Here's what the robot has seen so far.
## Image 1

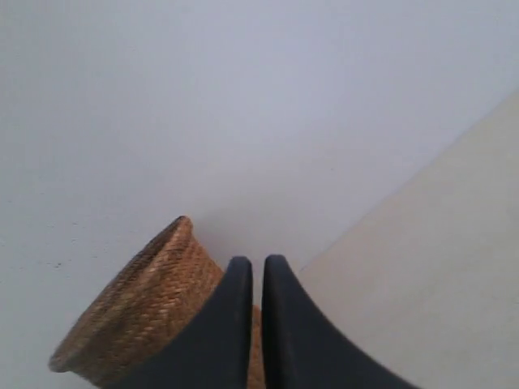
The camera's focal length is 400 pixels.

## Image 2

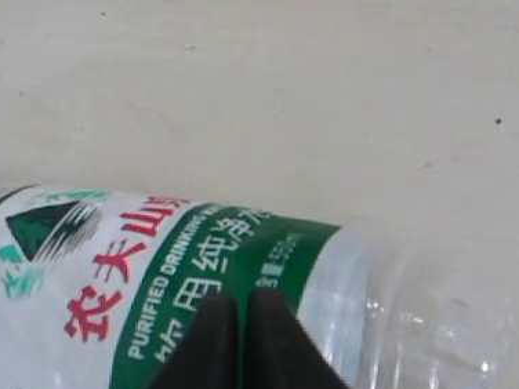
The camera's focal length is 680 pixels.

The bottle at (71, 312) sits 4.0 cm from the gripper's fingertips.
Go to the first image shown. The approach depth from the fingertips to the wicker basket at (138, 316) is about 25.7 cm.
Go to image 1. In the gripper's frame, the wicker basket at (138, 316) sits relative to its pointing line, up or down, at 22.4 cm down.
